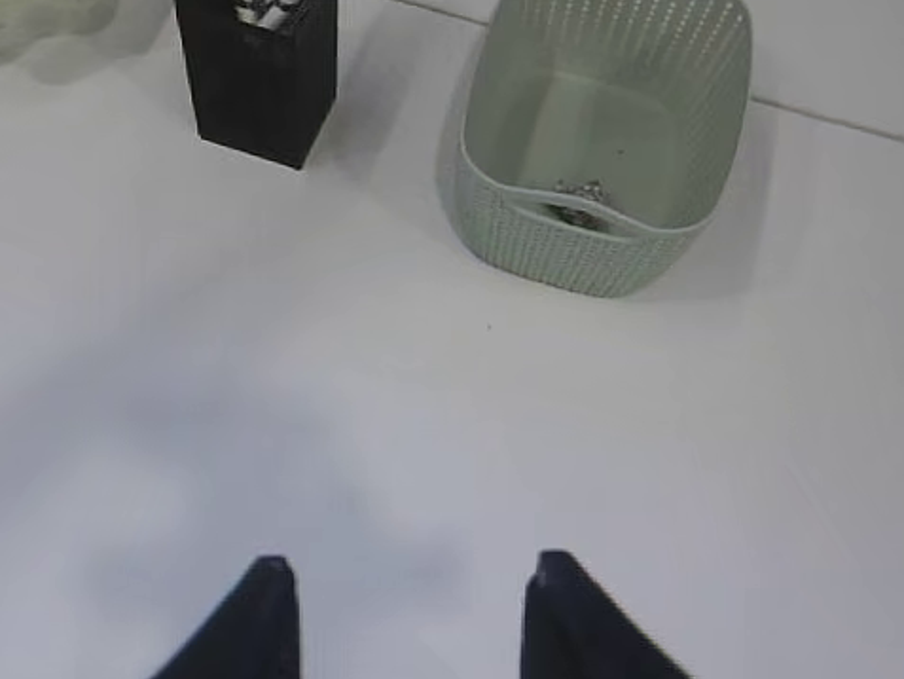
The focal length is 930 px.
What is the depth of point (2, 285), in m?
0.548
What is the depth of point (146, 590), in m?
0.474
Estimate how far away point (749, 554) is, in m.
0.506
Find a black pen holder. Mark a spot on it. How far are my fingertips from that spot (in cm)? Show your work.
Where the fingertips would meet: pixel (408, 580), depth ≈ 12.1 cm
Black pen holder: pixel (264, 84), depth ≈ 54.5 cm
Forward = object depth - fingertip depth = 54.5 - 12.1 = 42.4 cm
Right of the fingertips ≈ -8.8 cm
Down from the fingertips ≈ -20.1 cm
Distance = √(forward² + right² + down²) = √(42.4² + (-8.8)² + (-20.1)²) = 47.7 cm
